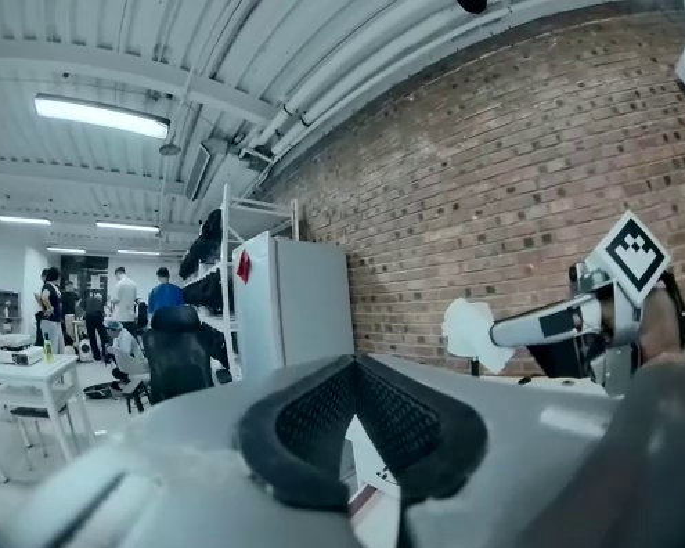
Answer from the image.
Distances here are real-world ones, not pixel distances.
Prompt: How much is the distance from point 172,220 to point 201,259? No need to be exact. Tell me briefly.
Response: 288 cm

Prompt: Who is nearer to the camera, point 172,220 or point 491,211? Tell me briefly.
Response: It looks like point 491,211 is nearer.

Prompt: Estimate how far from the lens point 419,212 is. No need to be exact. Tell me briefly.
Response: Depth: 103 cm.

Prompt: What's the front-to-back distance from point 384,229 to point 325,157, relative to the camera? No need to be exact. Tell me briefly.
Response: 33 cm more distance.

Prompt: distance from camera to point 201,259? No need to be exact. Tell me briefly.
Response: About 183 cm.

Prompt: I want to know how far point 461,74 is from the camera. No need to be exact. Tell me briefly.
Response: Somewhere near 76 cm.

